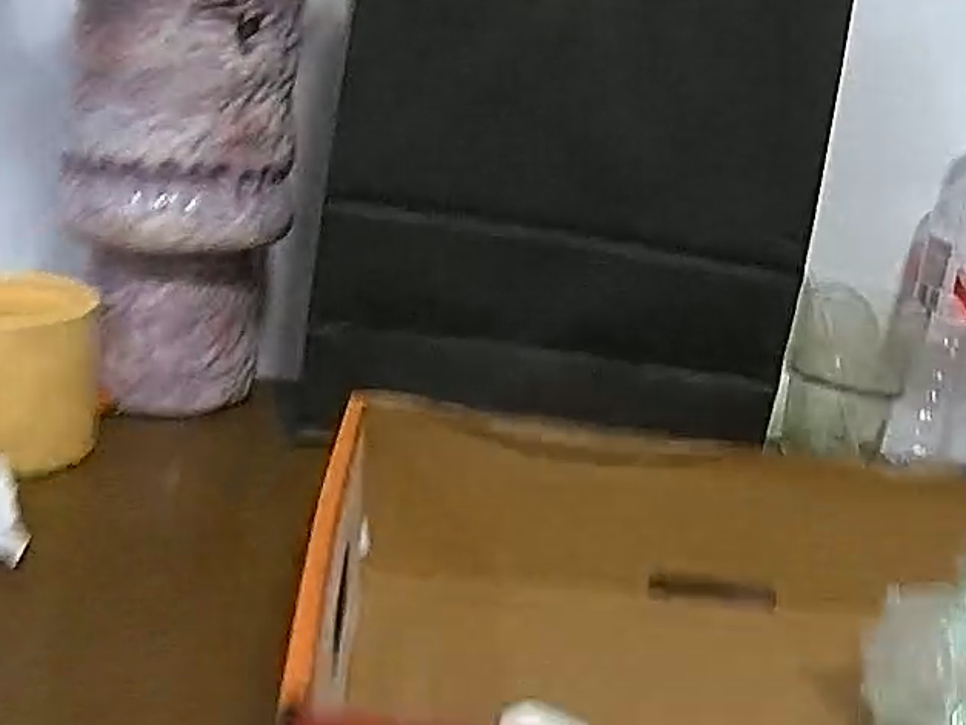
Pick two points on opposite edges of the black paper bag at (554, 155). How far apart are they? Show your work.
Real size: about 25.1 cm
Opposite edges: (336, 122), (815, 196)
Size in pixels = sqrt((815 - 336)^2 + (196 - 122)^2) = 485 px
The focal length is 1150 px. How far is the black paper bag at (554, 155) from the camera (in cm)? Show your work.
Depth = focal length * real size / size in pixels = 1150 * 25.1 / 485 = 59.5 cm
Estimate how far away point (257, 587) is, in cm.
45.8
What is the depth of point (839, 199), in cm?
69.8
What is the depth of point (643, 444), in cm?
47.9
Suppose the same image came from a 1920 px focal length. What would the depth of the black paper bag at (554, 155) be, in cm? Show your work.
Depth = focal length * real size / size in pixels = 1920 * 25.1 / 485 = 99.4 cm
